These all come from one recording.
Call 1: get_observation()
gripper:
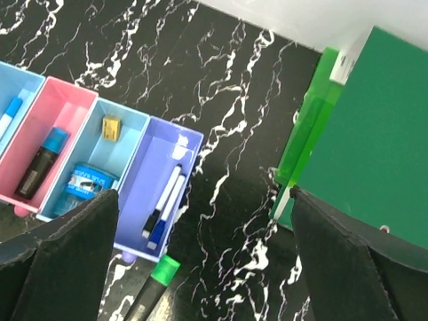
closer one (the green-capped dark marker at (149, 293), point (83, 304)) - point (83, 304)
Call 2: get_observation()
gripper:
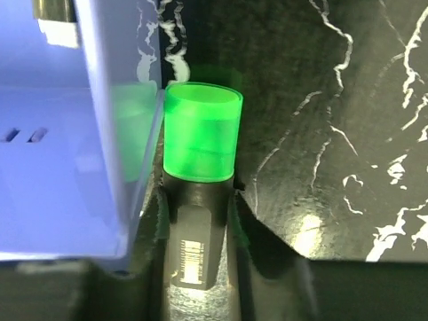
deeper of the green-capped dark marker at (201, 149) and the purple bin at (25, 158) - the green-capped dark marker
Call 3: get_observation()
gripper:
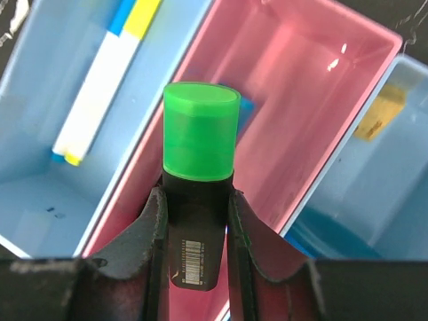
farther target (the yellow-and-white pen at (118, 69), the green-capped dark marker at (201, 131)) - the yellow-and-white pen
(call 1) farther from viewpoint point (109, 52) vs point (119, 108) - point (109, 52)
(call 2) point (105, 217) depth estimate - 8 centimeters
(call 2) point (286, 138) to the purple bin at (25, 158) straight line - 9 centimeters
